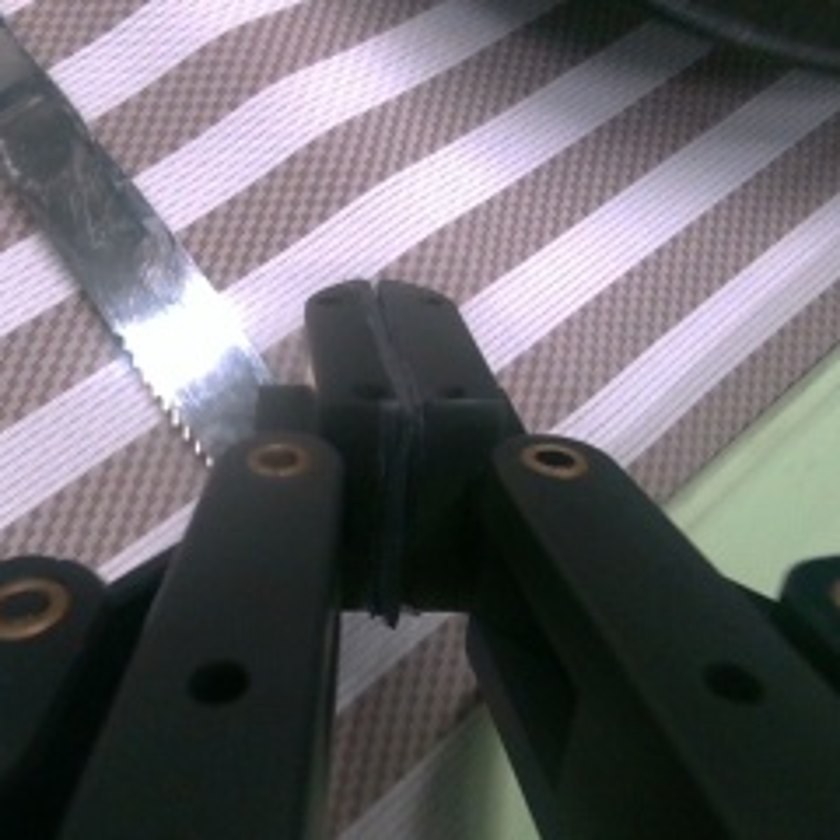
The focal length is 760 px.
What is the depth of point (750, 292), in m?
0.124
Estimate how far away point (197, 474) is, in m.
0.103
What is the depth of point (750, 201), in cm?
12.8
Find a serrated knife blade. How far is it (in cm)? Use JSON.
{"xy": [85, 194], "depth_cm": 10.9}
